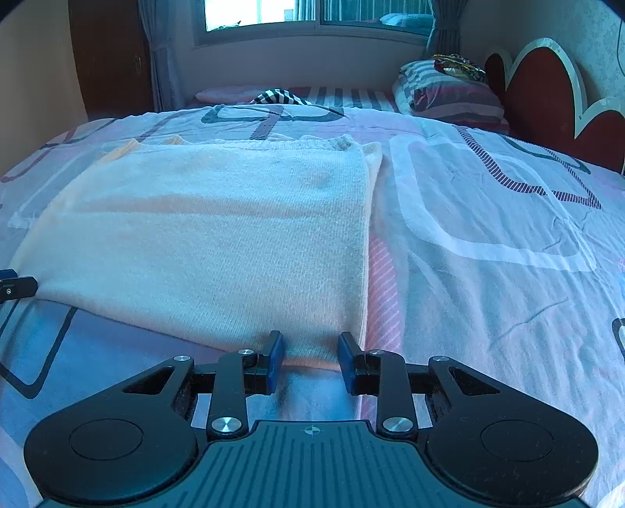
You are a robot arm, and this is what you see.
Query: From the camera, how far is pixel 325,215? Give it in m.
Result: Around 0.224 meters
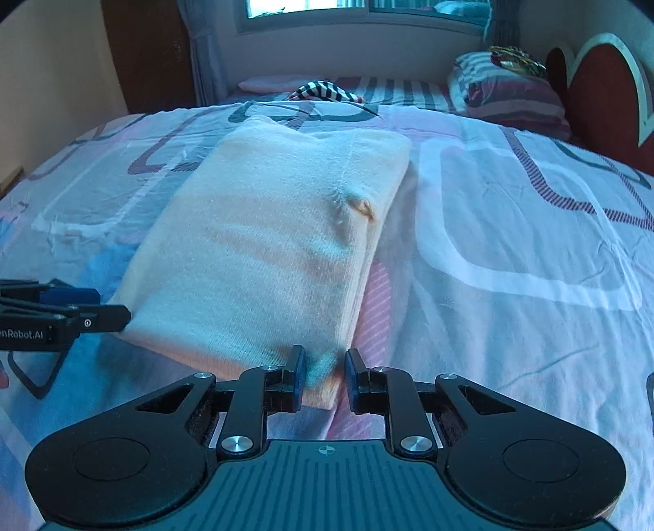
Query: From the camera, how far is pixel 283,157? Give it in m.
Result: Around 0.259 meters
